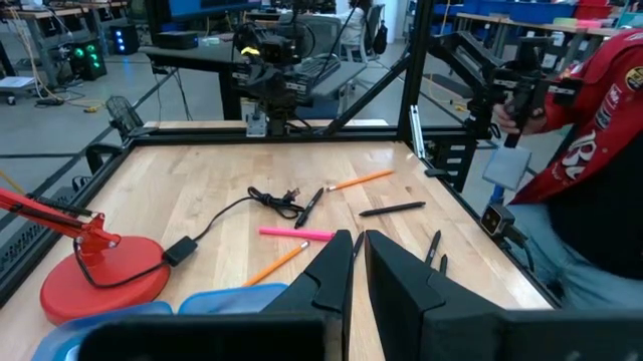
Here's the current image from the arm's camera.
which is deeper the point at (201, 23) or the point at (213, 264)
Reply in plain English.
The point at (201, 23) is the farther one.
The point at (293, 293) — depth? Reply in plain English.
Roughly 6.4 cm from the viewpoint.
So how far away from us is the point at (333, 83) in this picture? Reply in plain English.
Estimated at 122.0 cm.
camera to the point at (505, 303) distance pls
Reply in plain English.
46.2 cm.
